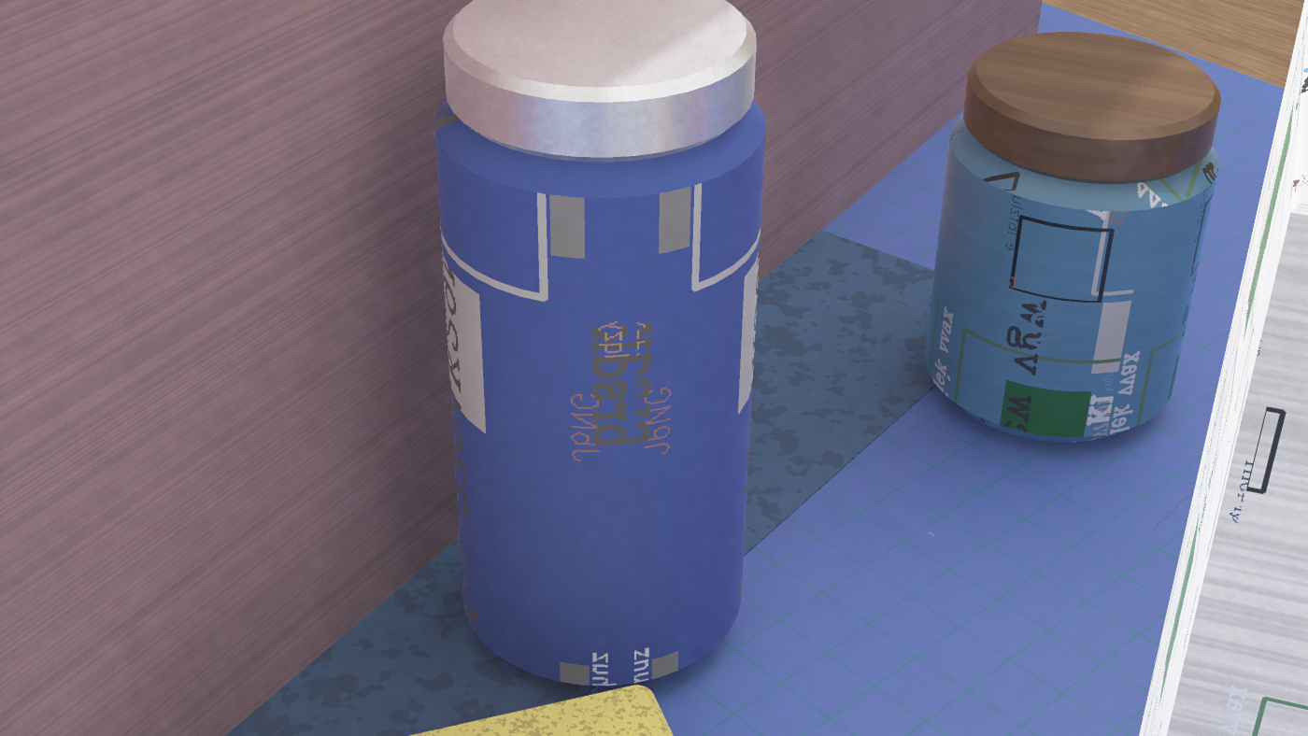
> How long do you think the jar at (1071,233) is? Tell me briefly.
About 109 millimetres.
> Width across the jar at (1071,233), please. Answer in a sentence.
It measures about 67 millimetres.
